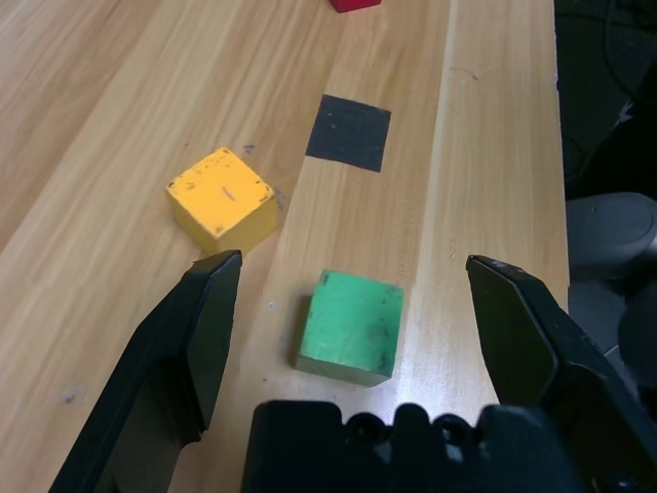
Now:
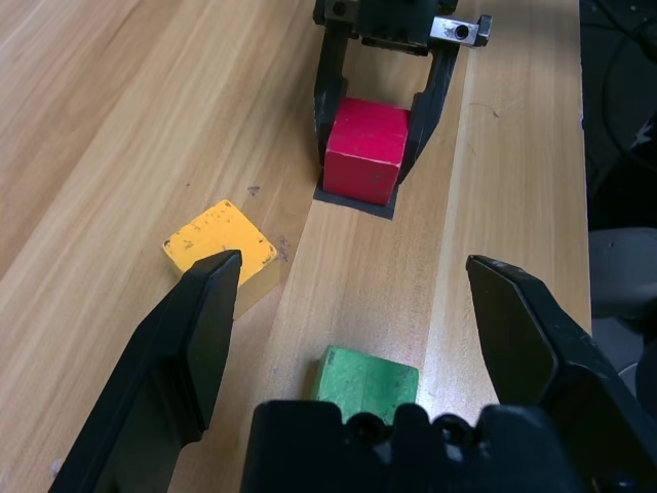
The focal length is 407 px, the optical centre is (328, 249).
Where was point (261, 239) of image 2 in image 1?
[257, 181]
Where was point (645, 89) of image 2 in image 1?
[628, 75]
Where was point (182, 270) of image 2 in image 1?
[185, 208]
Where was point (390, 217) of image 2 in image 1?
[378, 169]
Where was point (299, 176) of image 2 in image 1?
[291, 135]
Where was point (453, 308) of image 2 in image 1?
[439, 249]
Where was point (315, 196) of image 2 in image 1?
[307, 153]
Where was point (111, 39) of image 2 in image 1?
[109, 15]
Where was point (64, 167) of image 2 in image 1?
[69, 131]
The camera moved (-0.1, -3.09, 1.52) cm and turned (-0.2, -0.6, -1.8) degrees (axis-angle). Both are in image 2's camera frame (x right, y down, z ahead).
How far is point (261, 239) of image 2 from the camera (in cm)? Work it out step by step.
In image 1: (257, 181)
Lens distortion: small
Without the rotation = (257, 181) rotated by (0.2, 0.6, 1.8) degrees = (264, 178)
Disparity in y = 178 - 239 = -61 px
Pixels from centre = 178 - 249 = -71 px
Depth = (focal length * move down - pixels from centre * move ahead) / disparity = (407 * (-3.09) - (-71) * 1.52) / (-61) = (-1257.63 - (-107.92)) / (-61) = -1149.71 / (-61) = 18.8 cm
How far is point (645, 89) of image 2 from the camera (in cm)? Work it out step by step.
In image 1: (628, 75)
Lens distortion: small
Without the rotation = (628, 75) rotated by (0.2, 0.6, 1.8) degrees = (640, 82)
Disparity in y = 82 - 89 = -7 px, too small to triangulate
Depth by eye: about 130.2 cm
